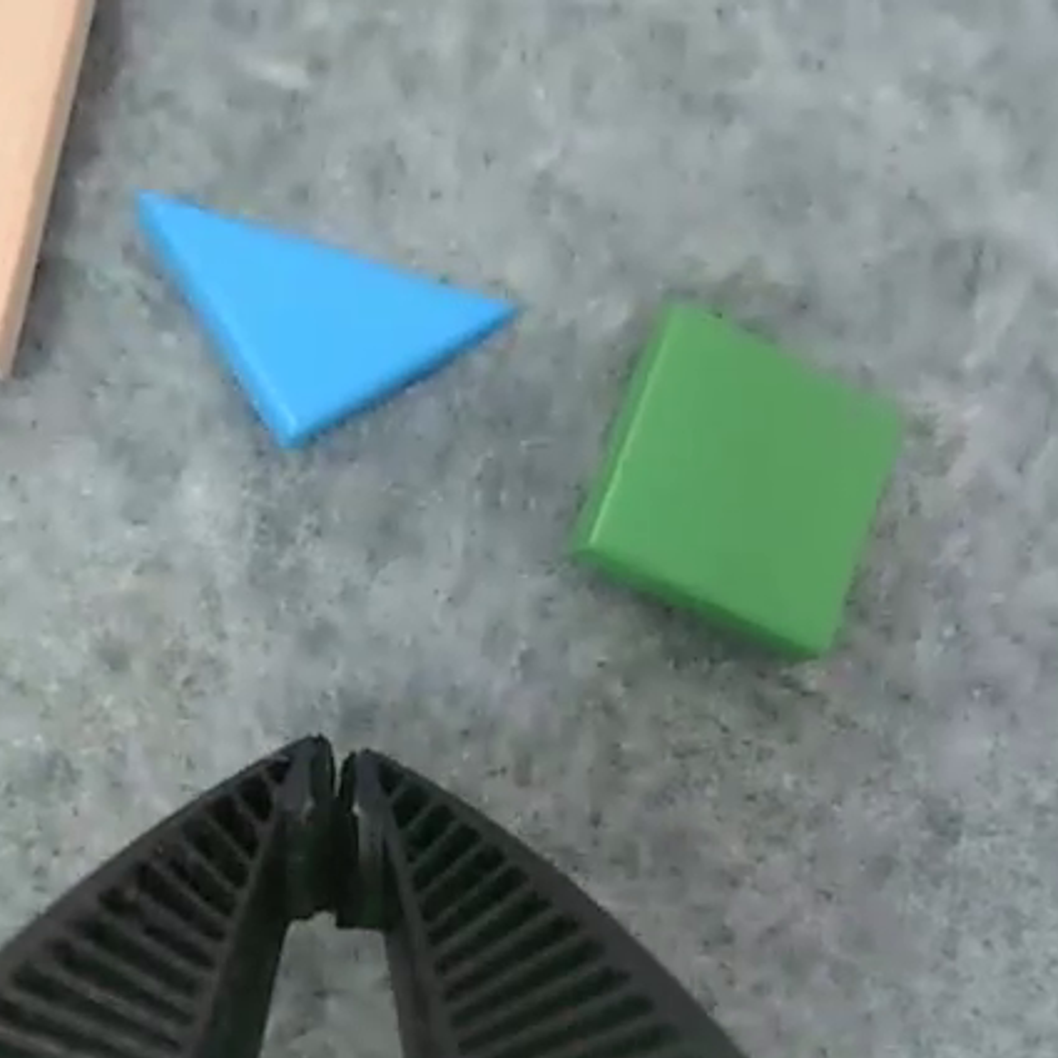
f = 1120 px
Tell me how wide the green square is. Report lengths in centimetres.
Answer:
Approx. 3.6 centimetres
